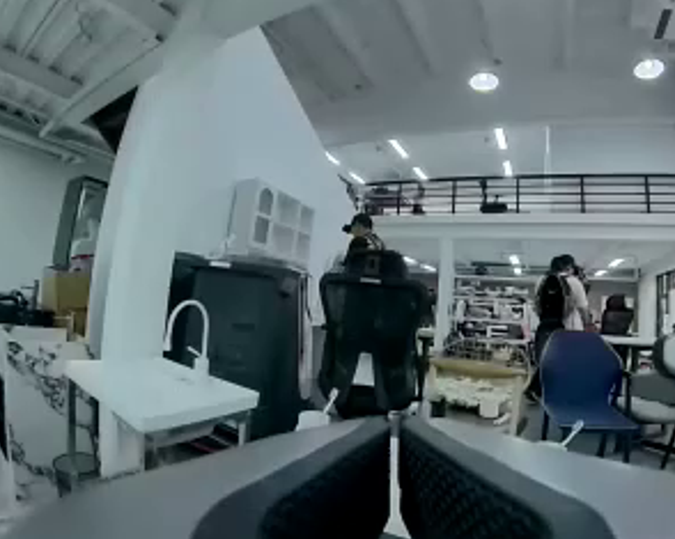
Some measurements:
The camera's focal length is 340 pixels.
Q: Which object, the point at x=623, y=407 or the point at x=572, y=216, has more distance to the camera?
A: the point at x=572, y=216
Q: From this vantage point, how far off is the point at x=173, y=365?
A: 1.59 meters
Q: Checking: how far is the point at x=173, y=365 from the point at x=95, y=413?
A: 0.63 meters
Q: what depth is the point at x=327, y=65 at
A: 6.63 meters
